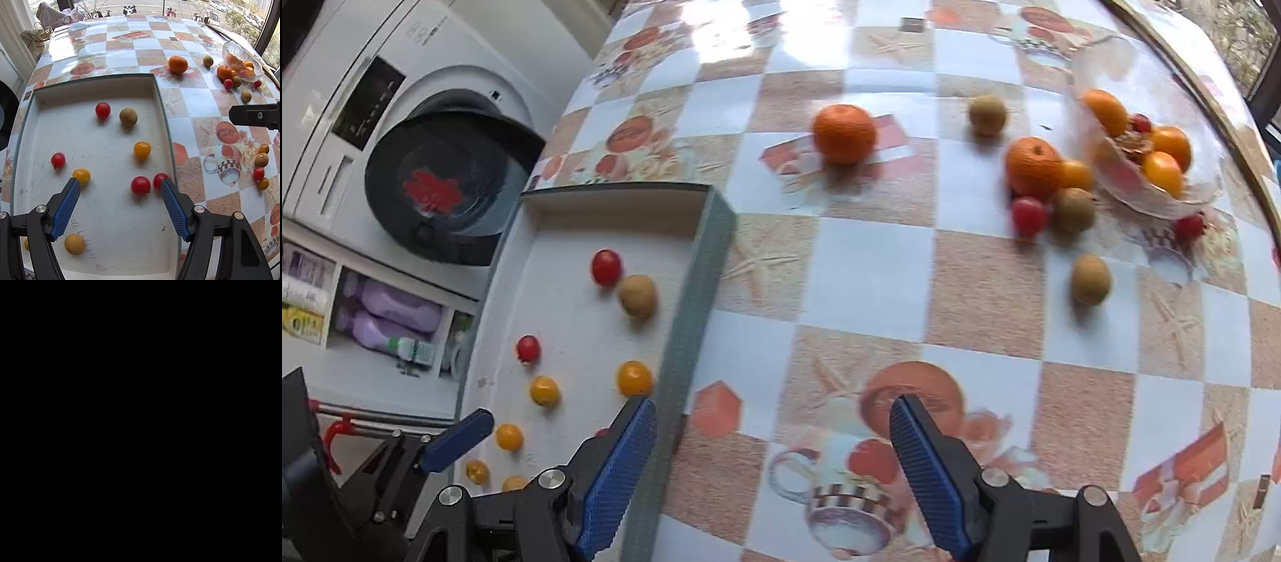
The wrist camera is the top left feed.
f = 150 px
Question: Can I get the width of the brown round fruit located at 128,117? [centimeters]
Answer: About 2 centimeters.

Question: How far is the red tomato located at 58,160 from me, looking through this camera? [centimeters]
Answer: About 18 centimeters.

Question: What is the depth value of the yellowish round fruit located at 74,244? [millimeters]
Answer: About 128 millimeters.

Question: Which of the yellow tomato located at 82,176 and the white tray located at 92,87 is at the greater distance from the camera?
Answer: The white tray.

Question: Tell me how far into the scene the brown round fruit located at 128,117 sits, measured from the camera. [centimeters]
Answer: About 19 centimeters.

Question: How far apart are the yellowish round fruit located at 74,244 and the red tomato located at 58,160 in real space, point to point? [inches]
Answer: About 4 inches.

